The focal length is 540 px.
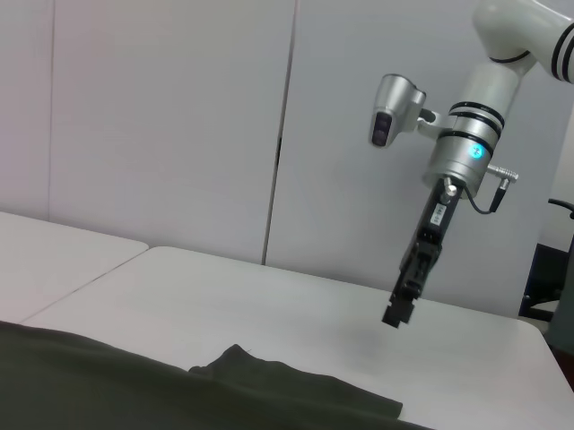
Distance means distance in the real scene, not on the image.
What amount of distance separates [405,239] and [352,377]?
304 mm

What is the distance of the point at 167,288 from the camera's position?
0.721 meters

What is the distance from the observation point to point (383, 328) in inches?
27.06

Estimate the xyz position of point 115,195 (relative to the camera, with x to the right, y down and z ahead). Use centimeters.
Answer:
(-26.9, -3.7, 89.3)

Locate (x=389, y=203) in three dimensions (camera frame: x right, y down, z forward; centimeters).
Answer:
(16.0, -2.2, 80.3)

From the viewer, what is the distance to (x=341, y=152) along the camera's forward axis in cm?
80.0

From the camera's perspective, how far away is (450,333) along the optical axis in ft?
2.293

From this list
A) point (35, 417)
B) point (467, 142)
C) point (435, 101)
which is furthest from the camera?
point (435, 101)

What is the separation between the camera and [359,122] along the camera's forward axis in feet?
2.574

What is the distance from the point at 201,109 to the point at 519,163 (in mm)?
462

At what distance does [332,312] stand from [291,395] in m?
0.222

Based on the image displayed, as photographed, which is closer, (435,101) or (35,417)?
(35,417)

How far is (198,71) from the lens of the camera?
2.673 ft

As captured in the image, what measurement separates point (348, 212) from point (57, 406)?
49.2 cm

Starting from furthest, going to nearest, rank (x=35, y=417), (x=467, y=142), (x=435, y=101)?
1. (x=435, y=101)
2. (x=467, y=142)
3. (x=35, y=417)

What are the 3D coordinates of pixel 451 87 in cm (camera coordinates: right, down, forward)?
(23.2, -17.9, 74.9)

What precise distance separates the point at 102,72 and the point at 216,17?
20.0 cm

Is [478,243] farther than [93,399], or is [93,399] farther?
[478,243]

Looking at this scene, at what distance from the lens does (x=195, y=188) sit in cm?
86.0

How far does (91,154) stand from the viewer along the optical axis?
883 millimetres

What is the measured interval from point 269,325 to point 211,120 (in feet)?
1.117

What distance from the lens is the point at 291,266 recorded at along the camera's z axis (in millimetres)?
856

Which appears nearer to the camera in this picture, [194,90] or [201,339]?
[201,339]
